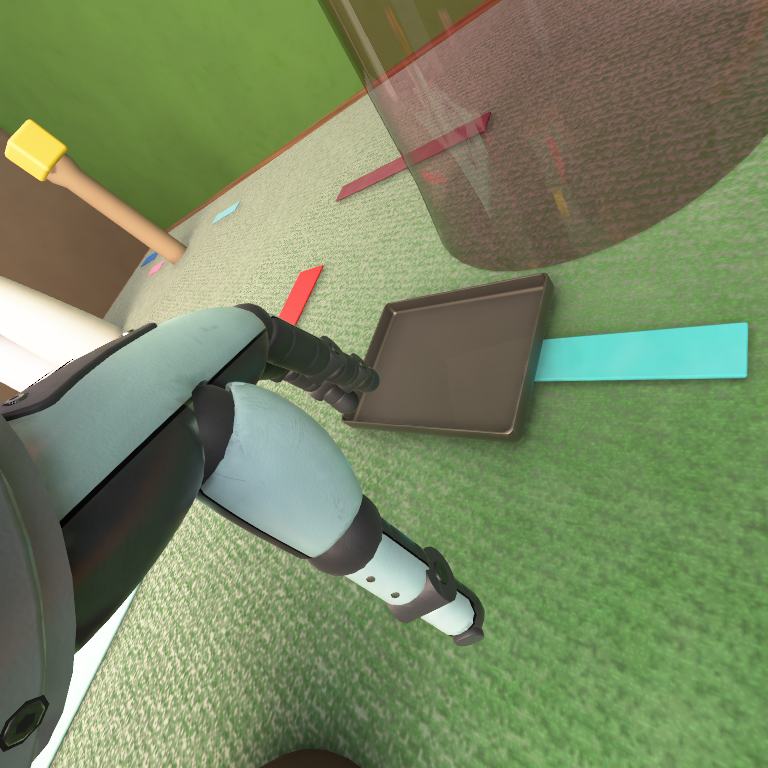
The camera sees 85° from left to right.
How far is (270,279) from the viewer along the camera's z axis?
1036mm

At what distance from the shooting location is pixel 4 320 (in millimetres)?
1574

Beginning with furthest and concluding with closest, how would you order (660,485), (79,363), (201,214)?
(201,214) > (660,485) > (79,363)

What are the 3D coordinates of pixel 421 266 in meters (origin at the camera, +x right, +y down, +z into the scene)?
(0.059, -0.184, 0.655)

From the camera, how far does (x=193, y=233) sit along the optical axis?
1.936 meters

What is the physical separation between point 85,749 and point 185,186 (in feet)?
9.262

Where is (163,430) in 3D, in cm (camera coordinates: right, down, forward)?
(-3.4, 0.7, 6.4)

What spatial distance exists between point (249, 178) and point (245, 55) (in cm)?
49.9

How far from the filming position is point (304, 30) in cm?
157.0

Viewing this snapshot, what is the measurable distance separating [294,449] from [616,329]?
40.6 centimetres

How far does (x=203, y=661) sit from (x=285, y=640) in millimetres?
151

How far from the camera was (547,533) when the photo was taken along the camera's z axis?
1.149 feet

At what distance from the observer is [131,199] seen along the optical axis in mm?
2966

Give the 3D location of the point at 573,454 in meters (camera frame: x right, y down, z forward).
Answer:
(0.167, 0.062, 0.368)

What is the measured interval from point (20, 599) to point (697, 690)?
0.353 metres

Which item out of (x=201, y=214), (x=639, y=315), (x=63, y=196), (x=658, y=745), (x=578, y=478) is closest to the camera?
(x=658, y=745)

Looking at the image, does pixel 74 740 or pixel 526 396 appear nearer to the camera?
pixel 526 396

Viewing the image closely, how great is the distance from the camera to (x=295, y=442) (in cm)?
7.9

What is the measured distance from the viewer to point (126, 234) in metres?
3.228

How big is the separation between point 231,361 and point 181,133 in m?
2.745

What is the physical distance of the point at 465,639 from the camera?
0.111 meters

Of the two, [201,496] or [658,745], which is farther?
[658,745]

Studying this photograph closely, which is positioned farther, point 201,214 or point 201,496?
point 201,214
